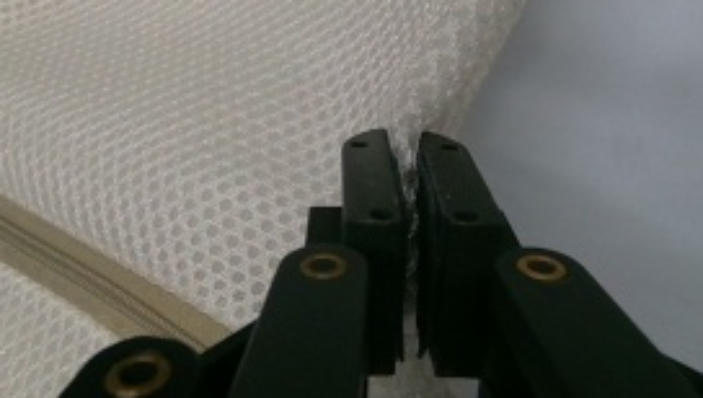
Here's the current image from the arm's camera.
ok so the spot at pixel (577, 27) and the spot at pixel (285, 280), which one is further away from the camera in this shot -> spot at pixel (577, 27)
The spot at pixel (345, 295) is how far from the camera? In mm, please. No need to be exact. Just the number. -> 67
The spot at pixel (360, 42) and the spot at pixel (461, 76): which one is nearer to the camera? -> spot at pixel (461, 76)
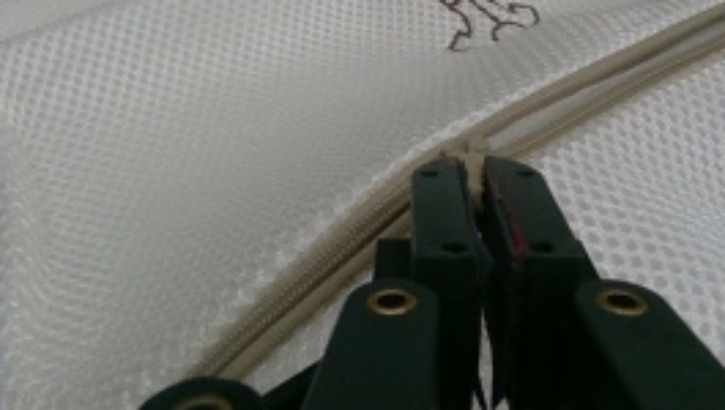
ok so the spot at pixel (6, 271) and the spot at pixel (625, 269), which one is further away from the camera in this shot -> spot at pixel (6, 271)
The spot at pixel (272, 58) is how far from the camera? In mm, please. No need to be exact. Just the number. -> 237
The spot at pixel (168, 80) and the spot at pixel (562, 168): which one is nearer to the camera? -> spot at pixel (562, 168)
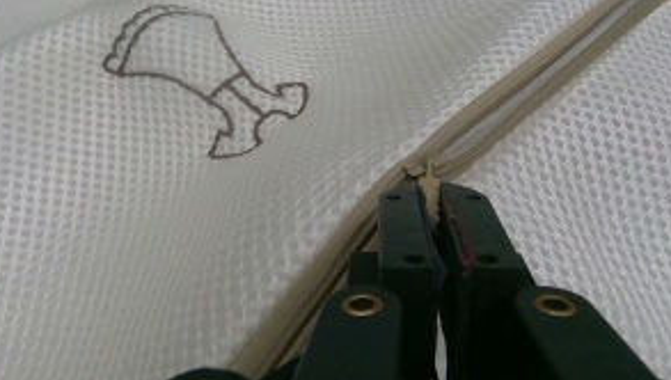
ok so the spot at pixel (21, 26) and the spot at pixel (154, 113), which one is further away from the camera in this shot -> spot at pixel (21, 26)
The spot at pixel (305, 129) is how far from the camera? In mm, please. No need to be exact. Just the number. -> 189
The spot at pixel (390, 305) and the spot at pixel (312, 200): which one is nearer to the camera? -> spot at pixel (390, 305)
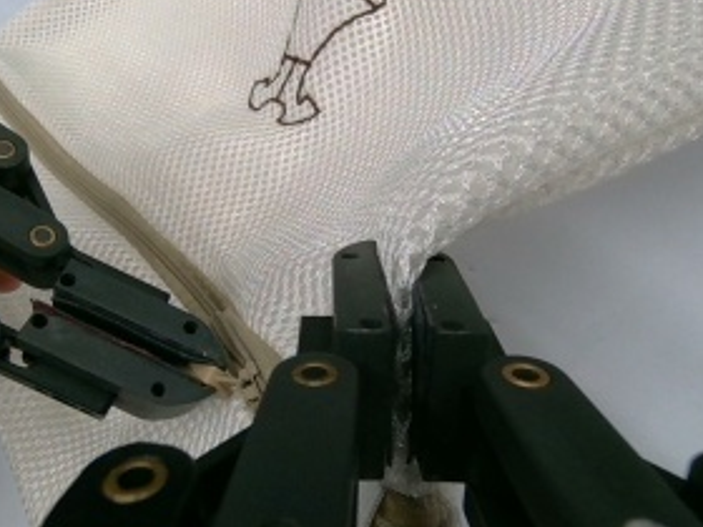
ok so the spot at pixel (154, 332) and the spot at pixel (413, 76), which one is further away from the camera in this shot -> spot at pixel (413, 76)
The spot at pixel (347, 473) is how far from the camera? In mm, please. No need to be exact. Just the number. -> 55
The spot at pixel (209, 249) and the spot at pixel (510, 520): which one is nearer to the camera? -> spot at pixel (510, 520)
